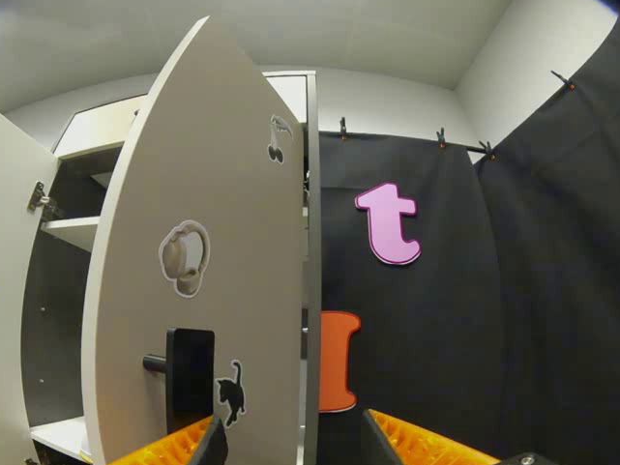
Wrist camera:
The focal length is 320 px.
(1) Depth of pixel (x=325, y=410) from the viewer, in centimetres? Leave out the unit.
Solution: 64.6
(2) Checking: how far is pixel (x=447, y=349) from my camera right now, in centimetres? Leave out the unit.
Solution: 70.5
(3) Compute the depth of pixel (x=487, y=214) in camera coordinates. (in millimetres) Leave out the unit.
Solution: 887
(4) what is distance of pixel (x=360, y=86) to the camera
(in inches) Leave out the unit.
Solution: 72.2
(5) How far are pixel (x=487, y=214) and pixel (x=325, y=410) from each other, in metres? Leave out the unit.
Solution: 0.818
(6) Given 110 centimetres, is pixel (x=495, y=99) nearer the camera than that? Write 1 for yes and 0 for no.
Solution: 0
